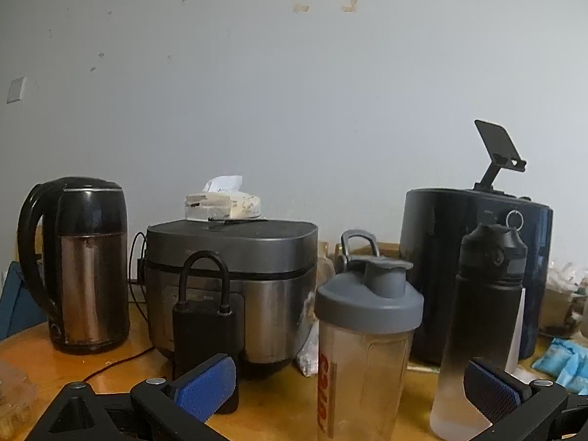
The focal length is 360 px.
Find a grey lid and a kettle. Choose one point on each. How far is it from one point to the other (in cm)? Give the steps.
Grey lid: at (371, 301), depth ~ 28.0 cm
Kettle: at (82, 295), depth ~ 44.7 cm
Difference across the image ~ 42.6 cm
Depth difference = 44.7 - 28.0 = 16.7 cm
Distance = sqrt(difference across the image**2 + depth difference**2) = sqrt(42.6**2 + 16.7**2) = 45.8 cm
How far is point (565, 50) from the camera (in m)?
0.880
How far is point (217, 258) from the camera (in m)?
0.361
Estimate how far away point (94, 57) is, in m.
0.777
